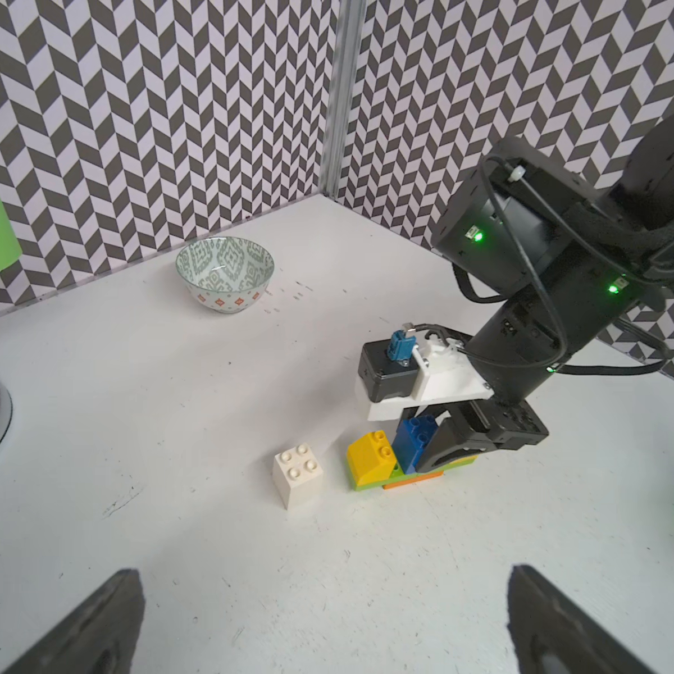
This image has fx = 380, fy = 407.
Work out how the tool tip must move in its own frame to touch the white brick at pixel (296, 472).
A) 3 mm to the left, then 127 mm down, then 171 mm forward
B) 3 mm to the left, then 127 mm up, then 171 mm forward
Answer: A) 3 mm to the left, then 127 mm down, then 171 mm forward
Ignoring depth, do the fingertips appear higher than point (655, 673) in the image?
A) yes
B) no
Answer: A) yes
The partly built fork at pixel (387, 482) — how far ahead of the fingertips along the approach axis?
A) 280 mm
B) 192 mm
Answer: B) 192 mm
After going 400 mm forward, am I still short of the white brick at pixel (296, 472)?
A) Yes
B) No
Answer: B) No
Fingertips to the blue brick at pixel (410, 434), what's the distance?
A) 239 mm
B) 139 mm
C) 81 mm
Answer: A) 239 mm
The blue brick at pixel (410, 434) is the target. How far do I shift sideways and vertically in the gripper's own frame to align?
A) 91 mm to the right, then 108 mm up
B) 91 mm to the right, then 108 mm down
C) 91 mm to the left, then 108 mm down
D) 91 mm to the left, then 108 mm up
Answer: B) 91 mm to the right, then 108 mm down
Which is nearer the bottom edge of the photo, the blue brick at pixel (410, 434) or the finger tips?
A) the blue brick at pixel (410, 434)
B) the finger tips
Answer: B) the finger tips
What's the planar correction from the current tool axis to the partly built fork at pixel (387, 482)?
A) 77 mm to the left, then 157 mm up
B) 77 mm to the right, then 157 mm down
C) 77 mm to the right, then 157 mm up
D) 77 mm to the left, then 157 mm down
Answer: B) 77 mm to the right, then 157 mm down
